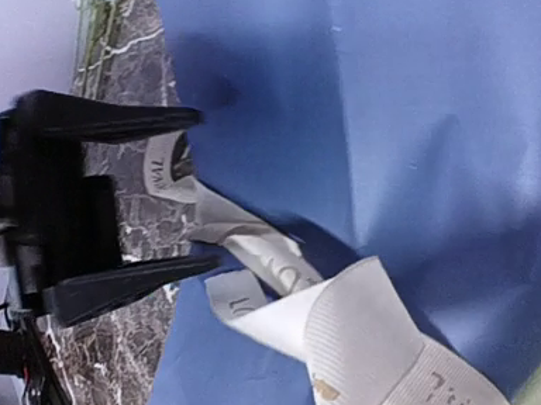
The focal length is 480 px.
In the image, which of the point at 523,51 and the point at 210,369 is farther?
the point at 210,369

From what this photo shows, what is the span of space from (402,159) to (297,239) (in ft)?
0.227

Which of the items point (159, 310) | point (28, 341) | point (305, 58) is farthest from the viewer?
point (28, 341)

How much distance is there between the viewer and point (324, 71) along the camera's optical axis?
0.175 m

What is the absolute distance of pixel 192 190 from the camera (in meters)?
0.361

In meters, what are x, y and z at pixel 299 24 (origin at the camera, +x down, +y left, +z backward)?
(-0.069, -0.010, -0.179)

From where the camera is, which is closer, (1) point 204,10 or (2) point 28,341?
(1) point 204,10

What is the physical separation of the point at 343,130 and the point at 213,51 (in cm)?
9.1

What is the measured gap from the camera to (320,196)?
193mm

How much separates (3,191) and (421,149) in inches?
7.34

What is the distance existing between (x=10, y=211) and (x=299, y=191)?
5.32 inches

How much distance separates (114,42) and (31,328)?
1.326 ft

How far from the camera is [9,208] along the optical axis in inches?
8.10

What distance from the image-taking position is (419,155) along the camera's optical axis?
14.9cm

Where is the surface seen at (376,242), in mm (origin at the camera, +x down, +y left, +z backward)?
(14, -37, -167)

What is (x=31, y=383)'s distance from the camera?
21.66 inches

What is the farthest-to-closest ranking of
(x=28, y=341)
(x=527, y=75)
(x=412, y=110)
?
1. (x=28, y=341)
2. (x=412, y=110)
3. (x=527, y=75)

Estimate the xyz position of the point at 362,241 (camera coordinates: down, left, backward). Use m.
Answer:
(0.014, -0.033, -0.173)

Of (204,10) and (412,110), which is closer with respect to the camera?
(412,110)

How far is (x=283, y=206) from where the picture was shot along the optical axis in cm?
21.6

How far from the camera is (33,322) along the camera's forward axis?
621 mm

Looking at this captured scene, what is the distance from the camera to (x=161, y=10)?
250mm

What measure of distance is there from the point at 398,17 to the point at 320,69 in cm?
4.0
